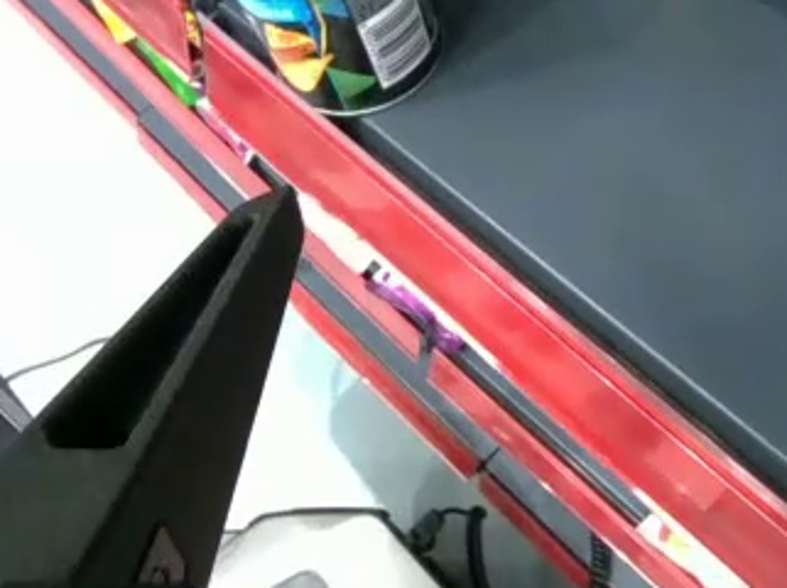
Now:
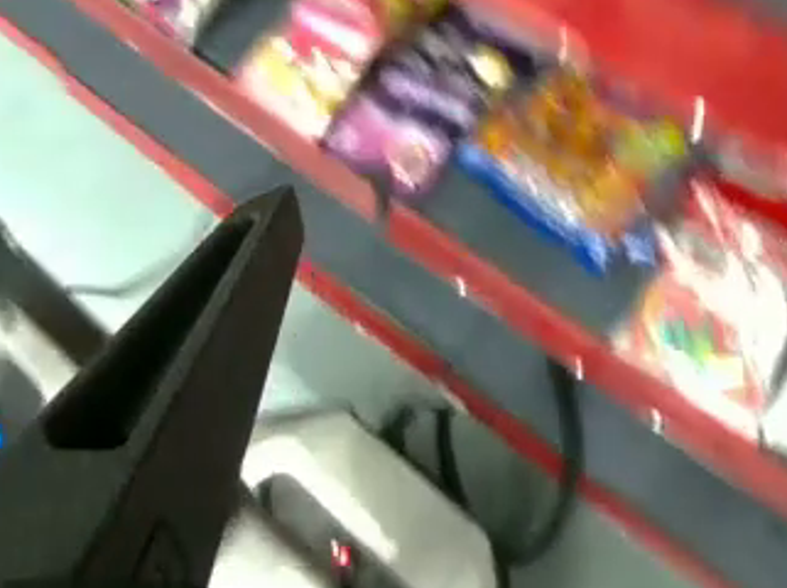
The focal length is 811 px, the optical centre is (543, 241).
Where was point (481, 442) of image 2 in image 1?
[509, 541]
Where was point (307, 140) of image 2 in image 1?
[349, 268]
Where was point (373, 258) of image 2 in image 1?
hidden
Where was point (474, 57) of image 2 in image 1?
hidden
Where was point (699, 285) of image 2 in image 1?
hidden
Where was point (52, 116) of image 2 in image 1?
[123, 161]
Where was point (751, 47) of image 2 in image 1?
[777, 543]
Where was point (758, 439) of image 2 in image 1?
out of view
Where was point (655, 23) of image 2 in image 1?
[682, 482]
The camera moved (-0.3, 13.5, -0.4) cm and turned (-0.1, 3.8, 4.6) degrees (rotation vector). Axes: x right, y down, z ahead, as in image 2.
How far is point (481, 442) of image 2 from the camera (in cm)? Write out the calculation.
Same point in image 1: (509, 541)
Lens distortion: small
With the camera's turn undone = (509, 541) rotated by (0.1, -3.8, -4.6) degrees = (479, 545)
Shift in y = 545 - 442 = 103 px
Pixels from centre = 545 - 241 = 304 px
Depth = (focal length · move down - pixels from centre · move ahead) / shift = (811 · 13.5 - 304 · (-0.4)) / 103 = (10948.5 - (-121.6)) / 103 = 11070.1 / 103 = 107.5 cm
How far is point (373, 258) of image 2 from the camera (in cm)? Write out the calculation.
Same point in image 1: hidden, so can't triangulate
Estimated depth ≈ 111.1 cm
